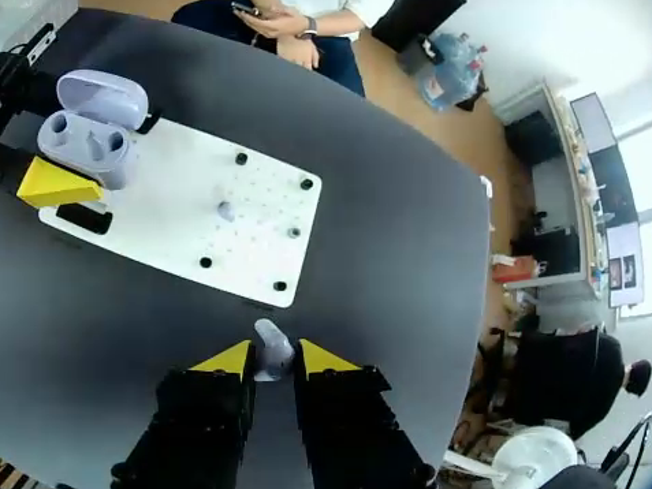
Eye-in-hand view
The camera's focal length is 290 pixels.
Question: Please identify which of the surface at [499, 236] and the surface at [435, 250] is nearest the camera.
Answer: surface at [435, 250]

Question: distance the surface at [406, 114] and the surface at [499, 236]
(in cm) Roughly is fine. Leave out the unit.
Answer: 113

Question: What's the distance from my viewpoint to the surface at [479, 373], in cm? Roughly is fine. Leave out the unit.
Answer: 156

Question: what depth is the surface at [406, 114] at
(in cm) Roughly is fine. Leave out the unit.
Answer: 164

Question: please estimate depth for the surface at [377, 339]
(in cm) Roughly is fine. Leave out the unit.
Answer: 36

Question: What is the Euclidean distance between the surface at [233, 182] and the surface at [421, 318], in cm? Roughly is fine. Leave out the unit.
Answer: 31

